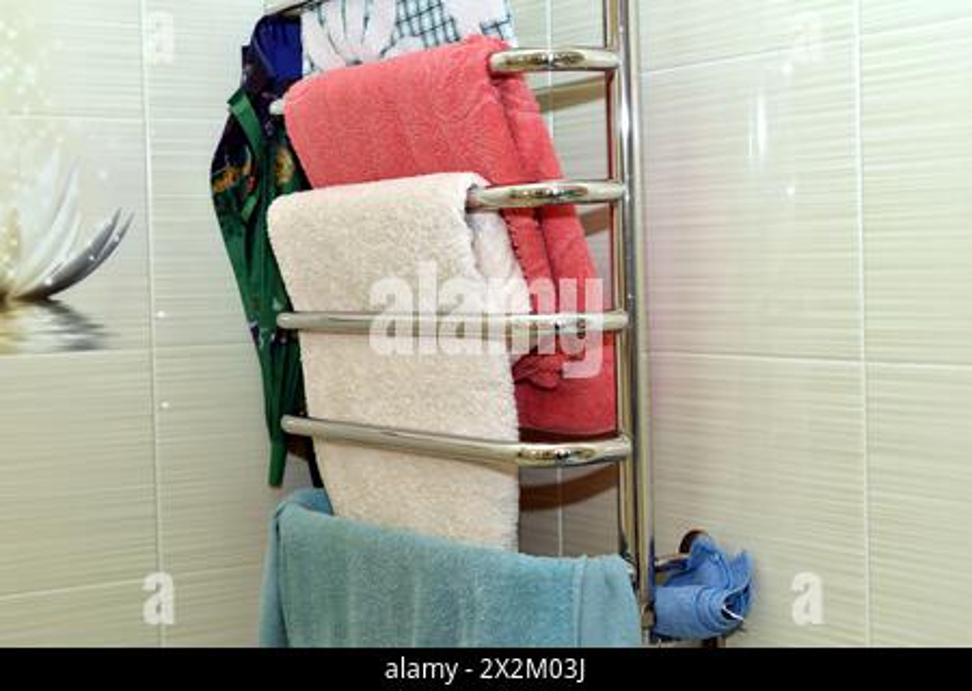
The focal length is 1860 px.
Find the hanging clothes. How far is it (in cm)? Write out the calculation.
Pixel: (247, 208)
Endpoints: (260, 22), (273, 484)
Size in the image = √((273 - 260)² + (484 - 22)²) = 462 px
Physical size ≈ 71.6 cm
Distance = focal length · physical size / size in the image = 1860 · 71.6 / 462 = 288.3 cm
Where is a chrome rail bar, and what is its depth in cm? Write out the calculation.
Pixel: (461, 443)
Endpoints: (284, 430), (625, 456)
Size in the image = √((625 - 284)² + (456 - 430)²) = 342 px
Physical size ≈ 43.8 cm
Distance = focal length · physical size / size in the image = 1860 · 43.8 / 342 = 238.2 cm
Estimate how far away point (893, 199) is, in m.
2.242
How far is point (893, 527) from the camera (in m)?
2.261
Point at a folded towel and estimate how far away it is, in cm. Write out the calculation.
Pixel: (489, 145)
Endpoints: (376, 63), (614, 426)
Size in the image = √((614 - 376)² + (426 - 63)²) = 434 px
Physical size ≈ 56.5 cm
Distance = focal length · physical size / size in the image = 1860 · 56.5 / 434 = 242.1 cm
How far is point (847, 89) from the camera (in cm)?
228.3
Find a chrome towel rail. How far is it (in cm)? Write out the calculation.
Pixel: (534, 63)
Endpoints: (271, 106), (616, 55)
Size in the image = √((616 - 271)² + (106 - 55)²) = 349 px
Physical size ≈ 43.8 cm
Distance = focal length · physical size / size in the image = 1860 · 43.8 / 349 = 233.4 cm
